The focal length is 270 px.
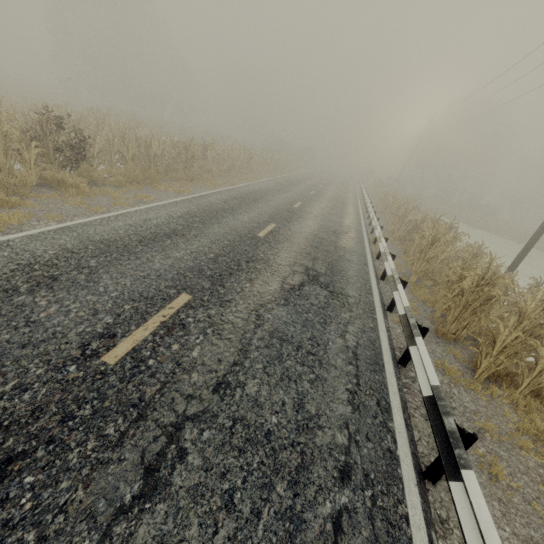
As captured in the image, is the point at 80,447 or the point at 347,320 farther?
the point at 347,320

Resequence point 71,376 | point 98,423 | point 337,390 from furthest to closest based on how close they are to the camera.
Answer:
point 337,390
point 71,376
point 98,423

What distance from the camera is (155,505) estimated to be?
7.07ft

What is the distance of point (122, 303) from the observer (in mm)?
4098

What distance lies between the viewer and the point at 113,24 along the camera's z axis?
33.8 metres

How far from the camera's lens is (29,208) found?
666 centimetres

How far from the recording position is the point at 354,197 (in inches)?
961

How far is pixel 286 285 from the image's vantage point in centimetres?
602

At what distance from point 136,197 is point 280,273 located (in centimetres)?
633

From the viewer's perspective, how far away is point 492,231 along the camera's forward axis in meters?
32.0

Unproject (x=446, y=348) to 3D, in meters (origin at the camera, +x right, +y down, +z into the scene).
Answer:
(3.82, 1.68, 5.95)

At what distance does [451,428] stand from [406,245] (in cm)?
1169

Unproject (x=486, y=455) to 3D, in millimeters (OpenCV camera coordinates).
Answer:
(2956, 2523, 3746)

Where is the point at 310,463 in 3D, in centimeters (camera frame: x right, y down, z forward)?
(40, 197, 280)

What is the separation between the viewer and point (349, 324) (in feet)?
17.7

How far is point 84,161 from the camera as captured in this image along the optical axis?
1088 cm

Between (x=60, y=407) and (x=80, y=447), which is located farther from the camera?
(x=60, y=407)

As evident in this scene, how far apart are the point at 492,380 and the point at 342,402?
3.79 m

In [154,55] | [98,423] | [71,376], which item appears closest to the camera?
[98,423]

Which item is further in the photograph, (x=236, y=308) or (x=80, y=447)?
(x=236, y=308)
